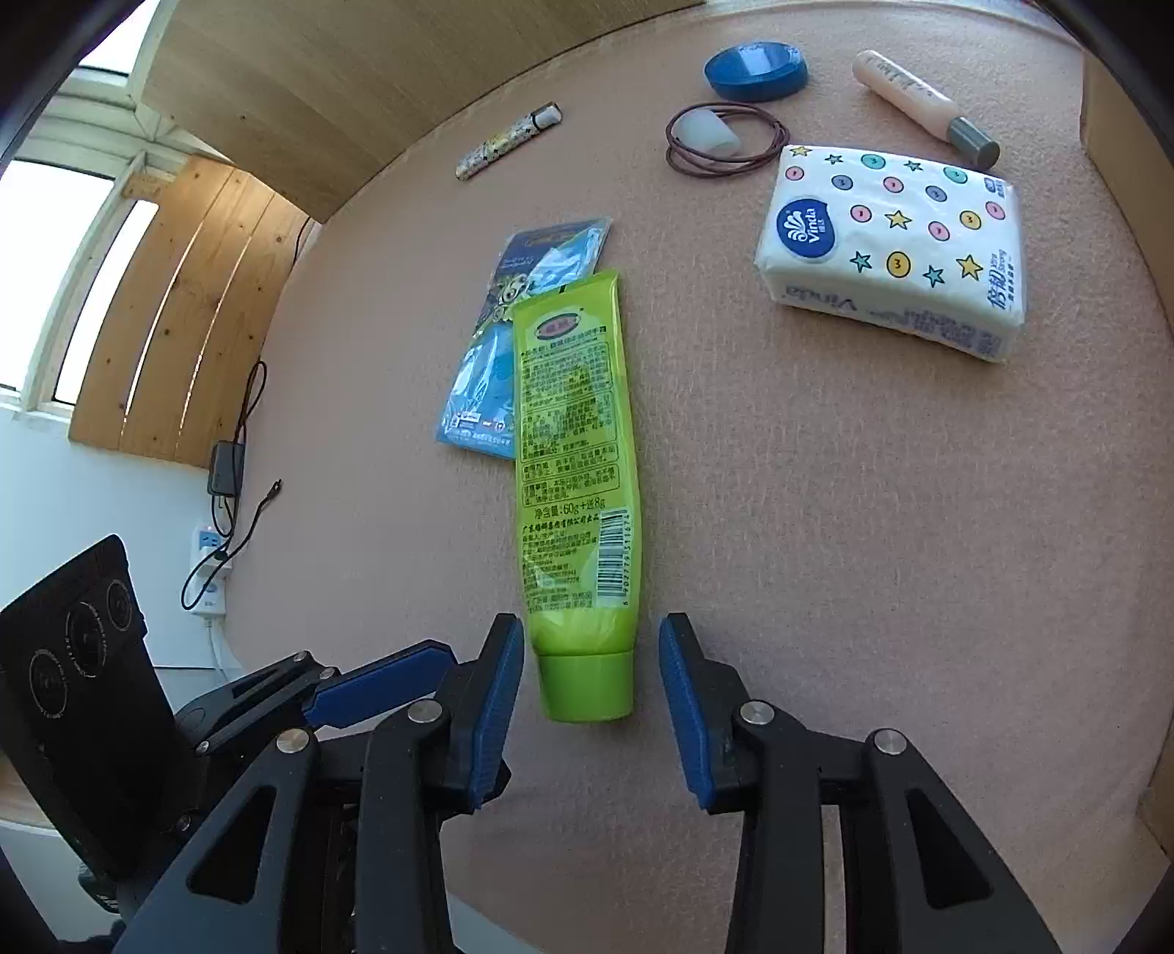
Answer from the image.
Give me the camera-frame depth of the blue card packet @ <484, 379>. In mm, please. 181 millimetres
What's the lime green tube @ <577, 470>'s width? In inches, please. 1.5 inches
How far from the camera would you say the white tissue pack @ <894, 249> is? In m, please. 0.078 metres
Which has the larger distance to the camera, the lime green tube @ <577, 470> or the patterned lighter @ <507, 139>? the patterned lighter
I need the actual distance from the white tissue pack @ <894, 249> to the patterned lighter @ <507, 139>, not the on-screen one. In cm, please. 25.0 centimetres
